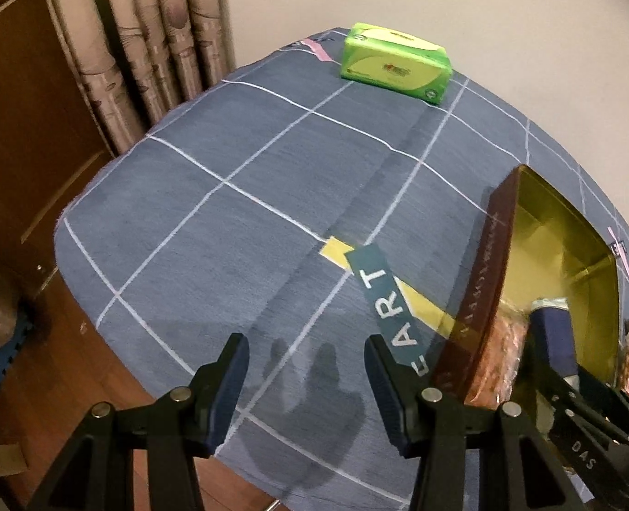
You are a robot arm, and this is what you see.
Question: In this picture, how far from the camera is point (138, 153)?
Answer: about 9.2 inches

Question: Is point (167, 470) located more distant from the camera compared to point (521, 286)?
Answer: no

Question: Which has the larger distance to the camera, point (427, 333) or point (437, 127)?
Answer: point (437, 127)

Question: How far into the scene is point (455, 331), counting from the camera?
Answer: about 7.0 inches

